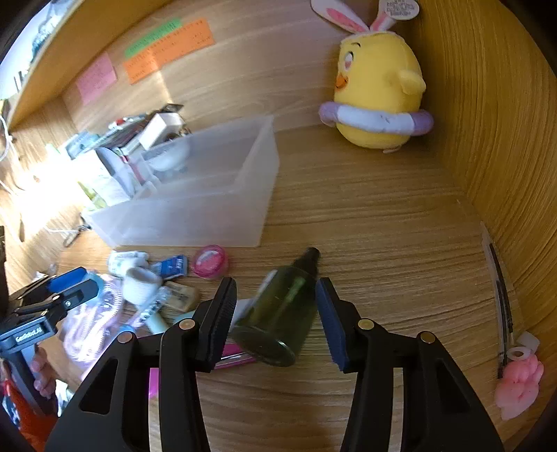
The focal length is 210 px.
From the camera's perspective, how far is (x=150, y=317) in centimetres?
14.7

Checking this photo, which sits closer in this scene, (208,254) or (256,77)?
(208,254)

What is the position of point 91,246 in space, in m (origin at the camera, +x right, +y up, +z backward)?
(-0.334, -0.028, -0.285)

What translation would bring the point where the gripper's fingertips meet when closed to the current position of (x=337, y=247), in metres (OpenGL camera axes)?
(0.051, 0.023, -0.048)

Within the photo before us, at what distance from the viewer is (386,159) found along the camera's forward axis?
0.812ft

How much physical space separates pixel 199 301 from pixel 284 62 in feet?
1.217

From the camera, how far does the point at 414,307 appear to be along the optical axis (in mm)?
124

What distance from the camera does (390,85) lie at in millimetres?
170

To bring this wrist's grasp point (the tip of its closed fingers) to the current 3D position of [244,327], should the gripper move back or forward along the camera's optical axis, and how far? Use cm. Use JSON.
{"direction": "back", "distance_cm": 4.3}

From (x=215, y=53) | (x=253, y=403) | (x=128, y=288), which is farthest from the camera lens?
(x=215, y=53)

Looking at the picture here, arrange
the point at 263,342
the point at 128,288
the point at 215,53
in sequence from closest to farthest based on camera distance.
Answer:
the point at 263,342 → the point at 128,288 → the point at 215,53

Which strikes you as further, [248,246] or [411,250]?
[248,246]

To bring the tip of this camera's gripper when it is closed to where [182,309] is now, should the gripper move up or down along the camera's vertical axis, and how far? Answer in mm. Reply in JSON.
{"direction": "down", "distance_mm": 28}

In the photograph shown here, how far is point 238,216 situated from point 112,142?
31.9 cm

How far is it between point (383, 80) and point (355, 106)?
0.048 metres

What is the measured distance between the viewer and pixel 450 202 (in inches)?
6.89

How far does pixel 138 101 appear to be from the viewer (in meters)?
0.324

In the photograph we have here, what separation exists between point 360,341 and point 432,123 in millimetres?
265

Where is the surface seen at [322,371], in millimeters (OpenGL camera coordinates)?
(30, -89, -114)

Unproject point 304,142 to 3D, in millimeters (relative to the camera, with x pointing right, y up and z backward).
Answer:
(46, 141, -323)

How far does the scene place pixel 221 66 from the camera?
288 millimetres

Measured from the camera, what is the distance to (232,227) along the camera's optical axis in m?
0.182

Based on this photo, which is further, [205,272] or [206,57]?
[206,57]

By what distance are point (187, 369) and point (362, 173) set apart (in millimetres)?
253

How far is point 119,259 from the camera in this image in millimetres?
197

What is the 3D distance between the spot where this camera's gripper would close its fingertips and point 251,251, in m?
0.075

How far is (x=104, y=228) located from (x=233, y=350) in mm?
239
